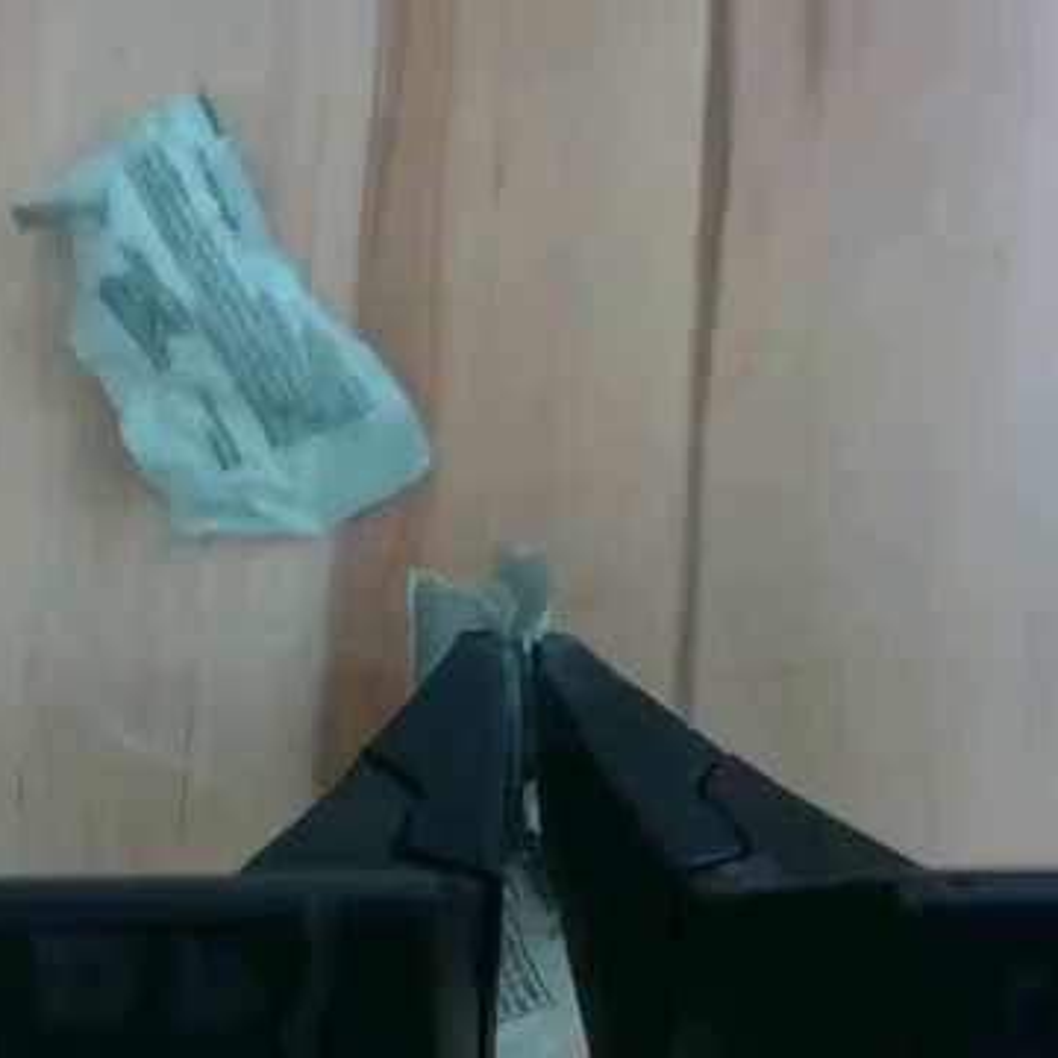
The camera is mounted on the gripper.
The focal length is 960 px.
the pale Stevia packet at <271, 436> maximum length: 53 mm
object width the pale Stevia packet at <271, 436>: 25 mm
